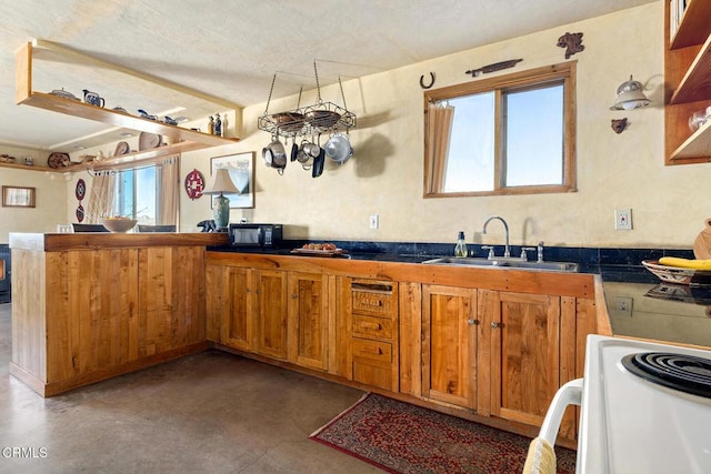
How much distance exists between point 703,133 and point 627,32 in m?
1.03

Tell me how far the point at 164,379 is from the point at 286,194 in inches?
71.1

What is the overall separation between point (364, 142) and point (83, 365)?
2.56 metres

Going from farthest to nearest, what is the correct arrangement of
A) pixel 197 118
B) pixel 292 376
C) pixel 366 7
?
pixel 197 118 → pixel 292 376 → pixel 366 7

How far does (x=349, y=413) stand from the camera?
218 centimetres

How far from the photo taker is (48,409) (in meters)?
2.21

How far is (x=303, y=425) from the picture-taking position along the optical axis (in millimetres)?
2047

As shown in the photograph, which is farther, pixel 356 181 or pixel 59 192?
pixel 59 192

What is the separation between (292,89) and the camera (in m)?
3.40

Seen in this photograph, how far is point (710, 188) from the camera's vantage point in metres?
1.96

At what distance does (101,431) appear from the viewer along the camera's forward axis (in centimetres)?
198

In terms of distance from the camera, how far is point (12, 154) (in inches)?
230

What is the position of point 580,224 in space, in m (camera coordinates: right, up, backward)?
(1.35, 0.07, -2.28)

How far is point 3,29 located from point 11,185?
15.0 ft

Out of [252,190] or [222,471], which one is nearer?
[222,471]

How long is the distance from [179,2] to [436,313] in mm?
2271

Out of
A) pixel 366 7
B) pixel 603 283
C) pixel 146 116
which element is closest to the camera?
pixel 603 283

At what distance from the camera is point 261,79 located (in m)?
3.19

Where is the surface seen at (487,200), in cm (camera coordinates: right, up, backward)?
(89, 25, -257)

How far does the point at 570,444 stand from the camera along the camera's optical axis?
1.84m

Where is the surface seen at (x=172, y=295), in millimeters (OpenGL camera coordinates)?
(-1486, -479, -3086)

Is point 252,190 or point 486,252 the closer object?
point 486,252

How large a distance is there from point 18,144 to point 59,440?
589cm
